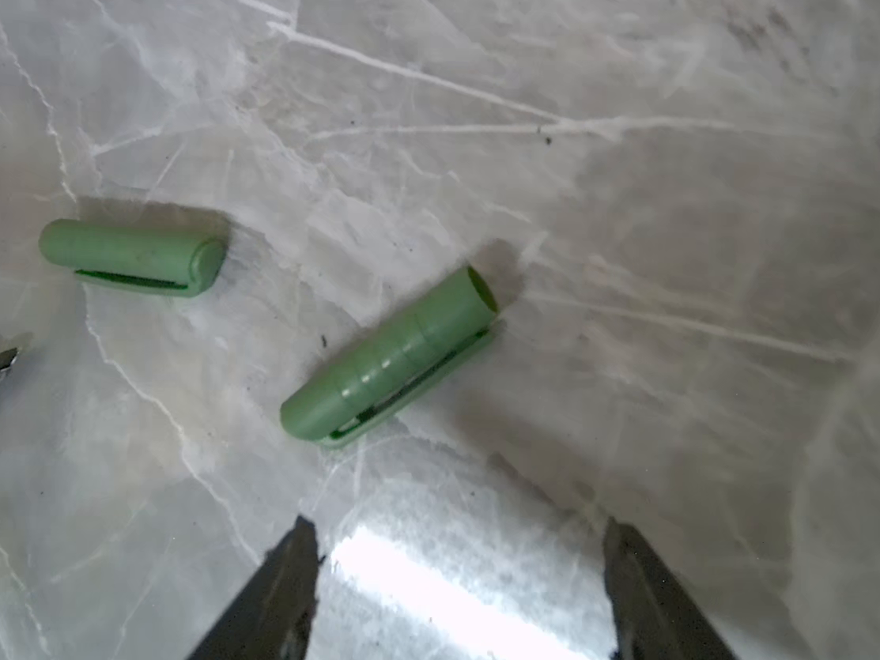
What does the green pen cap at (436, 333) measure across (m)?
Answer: Maybe 0.017 m.
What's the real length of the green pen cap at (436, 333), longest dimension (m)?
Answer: I'd put the green pen cap at (436, 333) at 0.058 m.
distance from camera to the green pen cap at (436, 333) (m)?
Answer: About 0.117 m from the camera.
